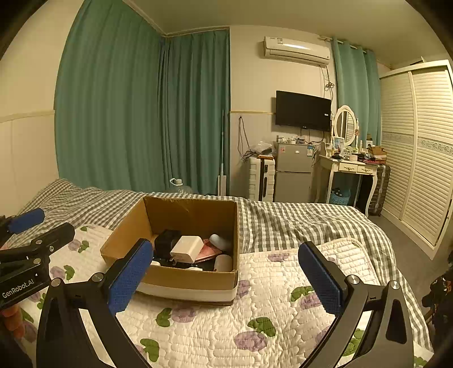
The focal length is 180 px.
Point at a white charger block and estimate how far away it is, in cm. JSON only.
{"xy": [186, 249], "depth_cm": 30.6}
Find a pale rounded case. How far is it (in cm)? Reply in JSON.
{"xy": [222, 242], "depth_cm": 35.5}
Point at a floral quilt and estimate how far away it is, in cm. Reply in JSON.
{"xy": [255, 325], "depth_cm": 20.7}
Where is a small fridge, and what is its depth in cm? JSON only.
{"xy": [293, 172], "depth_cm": 174.5}
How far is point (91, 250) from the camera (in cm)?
31.4
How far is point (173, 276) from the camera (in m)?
0.21
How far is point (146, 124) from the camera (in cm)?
178.2
